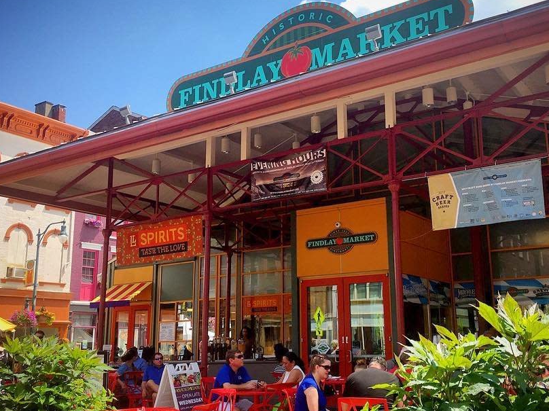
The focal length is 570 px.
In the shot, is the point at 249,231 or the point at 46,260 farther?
the point at 46,260

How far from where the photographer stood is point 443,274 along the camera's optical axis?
13790mm

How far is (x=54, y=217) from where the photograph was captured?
30674 mm

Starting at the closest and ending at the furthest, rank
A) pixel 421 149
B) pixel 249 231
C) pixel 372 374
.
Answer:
pixel 372 374 → pixel 421 149 → pixel 249 231

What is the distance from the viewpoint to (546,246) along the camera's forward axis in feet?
42.6

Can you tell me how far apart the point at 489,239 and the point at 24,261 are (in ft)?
75.9

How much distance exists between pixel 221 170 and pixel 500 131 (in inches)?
267

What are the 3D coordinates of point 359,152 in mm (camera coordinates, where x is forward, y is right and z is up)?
(14326, 2174, 1349)

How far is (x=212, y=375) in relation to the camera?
14.2m

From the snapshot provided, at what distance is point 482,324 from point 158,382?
23.4 feet

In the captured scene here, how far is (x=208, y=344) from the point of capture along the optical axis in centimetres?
1621

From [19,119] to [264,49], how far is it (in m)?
16.4

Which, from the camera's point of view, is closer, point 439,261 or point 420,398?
point 420,398

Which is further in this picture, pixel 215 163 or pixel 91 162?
pixel 215 163

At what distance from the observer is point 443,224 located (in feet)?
28.4

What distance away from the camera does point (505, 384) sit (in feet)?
9.72

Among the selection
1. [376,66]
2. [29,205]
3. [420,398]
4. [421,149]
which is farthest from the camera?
[29,205]

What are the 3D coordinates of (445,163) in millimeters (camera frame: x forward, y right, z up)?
(12240, 3750, 925)

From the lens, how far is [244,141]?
34.8ft

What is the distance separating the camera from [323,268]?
12.9 meters

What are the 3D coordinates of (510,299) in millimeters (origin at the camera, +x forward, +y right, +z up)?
(2911, 1243, -494)

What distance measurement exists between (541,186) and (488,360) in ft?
18.3

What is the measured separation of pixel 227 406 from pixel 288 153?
4.97 metres
